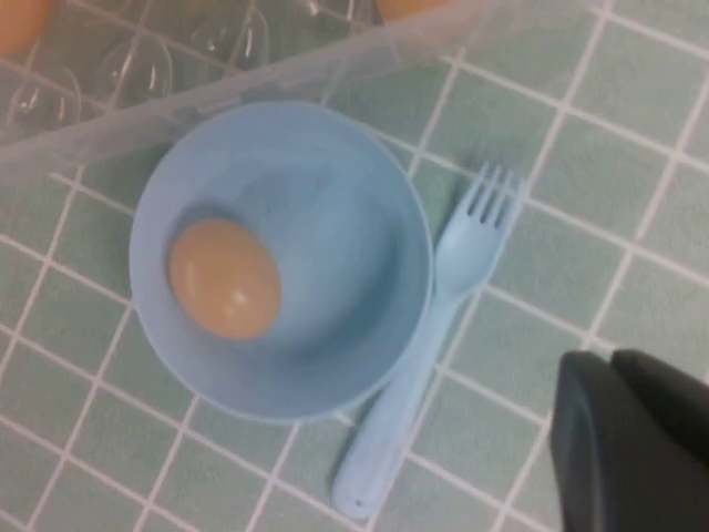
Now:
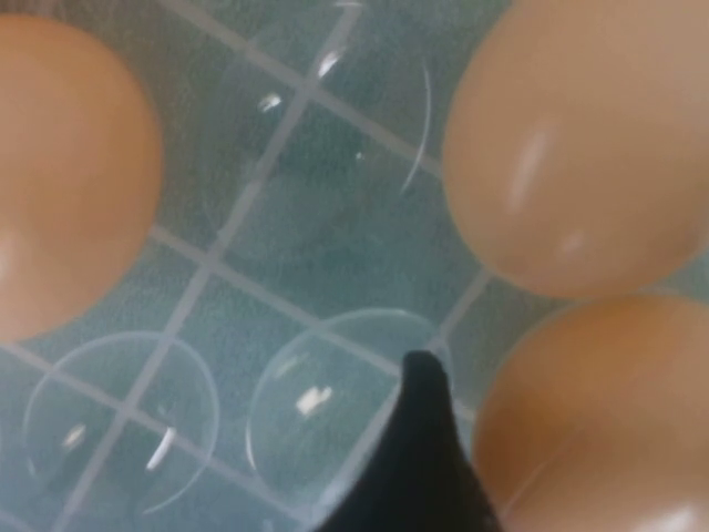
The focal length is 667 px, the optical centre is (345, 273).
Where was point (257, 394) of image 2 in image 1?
[281, 47]
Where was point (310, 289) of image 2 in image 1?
out of view
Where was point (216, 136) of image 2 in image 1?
out of view
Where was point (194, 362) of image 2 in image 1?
[251, 36]
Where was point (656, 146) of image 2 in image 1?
out of view
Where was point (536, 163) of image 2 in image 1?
out of view
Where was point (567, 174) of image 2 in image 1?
out of view
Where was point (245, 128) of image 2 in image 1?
out of view
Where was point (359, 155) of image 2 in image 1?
out of view
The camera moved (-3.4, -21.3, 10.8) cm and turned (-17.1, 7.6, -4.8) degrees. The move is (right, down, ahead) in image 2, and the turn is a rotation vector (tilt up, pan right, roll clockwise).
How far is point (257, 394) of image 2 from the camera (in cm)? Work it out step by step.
Match in image 1: (281, 47)
Lens distortion: small
With the camera's turn undone = (281, 47) rotated by (17.1, -7.6, 4.8) degrees = (203, -227)
Shift in y = -227 - 394 = -621 px
Pixels from centre = -227 - 273 = -500 px
Depth = (focal length × move down - pixels from centre × move ahead) / shift = (667 × (-21.3) - (-500) × 10.8) / (-621) = (-14207.1 - (-5400)) / (-621) = -8807.1 / (-621) = 14.2 cm
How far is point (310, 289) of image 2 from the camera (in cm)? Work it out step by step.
Match in image 1: out of view, so can't triangulate
Depth by eye ≈ 13.5 cm
